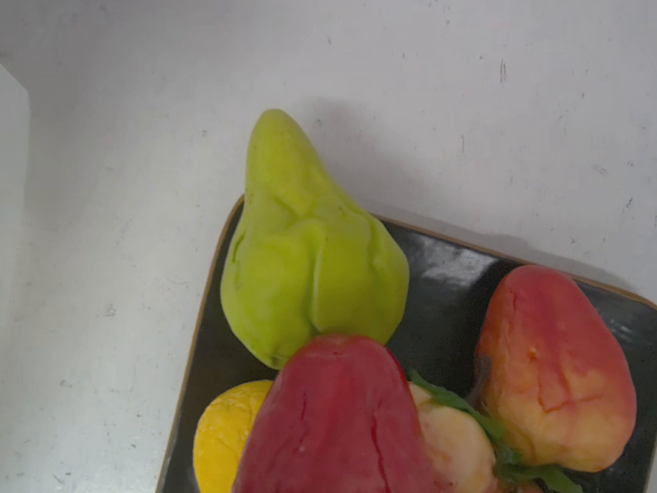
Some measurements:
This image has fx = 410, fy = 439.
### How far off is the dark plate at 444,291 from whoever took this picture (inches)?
7

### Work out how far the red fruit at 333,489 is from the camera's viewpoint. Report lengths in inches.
3

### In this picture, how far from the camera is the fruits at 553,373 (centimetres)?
14

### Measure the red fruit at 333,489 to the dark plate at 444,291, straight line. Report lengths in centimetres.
12

